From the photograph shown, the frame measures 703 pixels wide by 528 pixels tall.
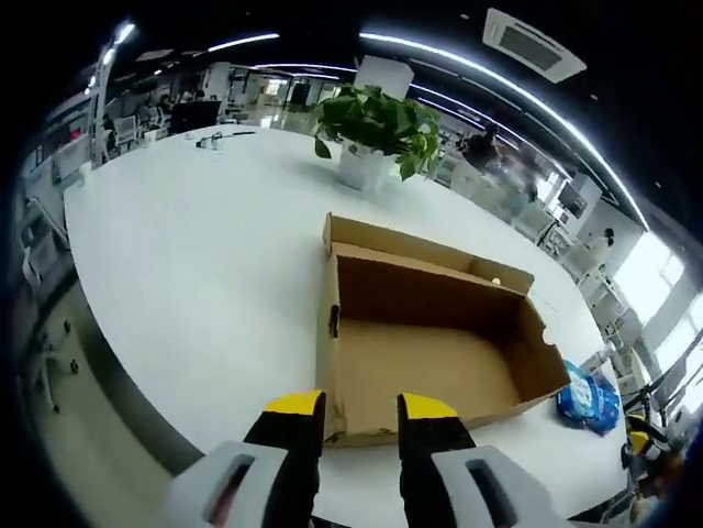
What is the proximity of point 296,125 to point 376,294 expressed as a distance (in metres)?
5.19

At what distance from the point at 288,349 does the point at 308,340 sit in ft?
0.08

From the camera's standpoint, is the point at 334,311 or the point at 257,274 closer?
the point at 334,311

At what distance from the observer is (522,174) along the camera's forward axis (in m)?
2.28

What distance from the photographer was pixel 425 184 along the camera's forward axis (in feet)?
2.90

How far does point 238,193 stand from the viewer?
1.372 feet

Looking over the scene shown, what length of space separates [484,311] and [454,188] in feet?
8.97

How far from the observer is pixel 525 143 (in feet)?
6.57

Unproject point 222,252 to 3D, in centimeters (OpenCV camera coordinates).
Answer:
(-20.2, -5.0, 28.9)

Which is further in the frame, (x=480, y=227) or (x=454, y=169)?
(x=454, y=169)

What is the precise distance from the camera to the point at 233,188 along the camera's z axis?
1.393 feet

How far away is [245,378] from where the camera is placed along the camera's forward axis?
0.19 m

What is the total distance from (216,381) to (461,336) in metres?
0.31

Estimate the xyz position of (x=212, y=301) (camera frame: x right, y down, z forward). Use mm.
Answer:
(-175, 18, 230)

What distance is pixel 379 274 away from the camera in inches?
9.35

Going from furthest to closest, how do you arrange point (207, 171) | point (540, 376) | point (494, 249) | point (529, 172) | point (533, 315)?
point (529, 172) → point (494, 249) → point (207, 171) → point (533, 315) → point (540, 376)

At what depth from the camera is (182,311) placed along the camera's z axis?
206mm
